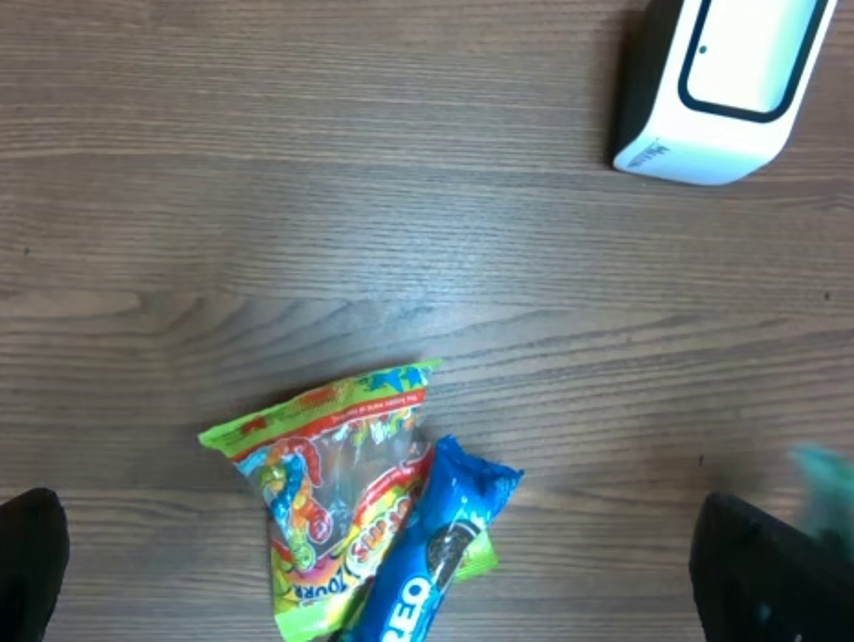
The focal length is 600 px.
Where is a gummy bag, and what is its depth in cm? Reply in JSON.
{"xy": [328, 450], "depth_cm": 32.9}
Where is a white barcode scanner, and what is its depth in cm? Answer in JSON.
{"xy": [732, 33], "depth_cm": 33.8}
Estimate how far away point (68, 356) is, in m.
0.37
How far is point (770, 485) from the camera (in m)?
0.42
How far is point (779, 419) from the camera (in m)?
0.42
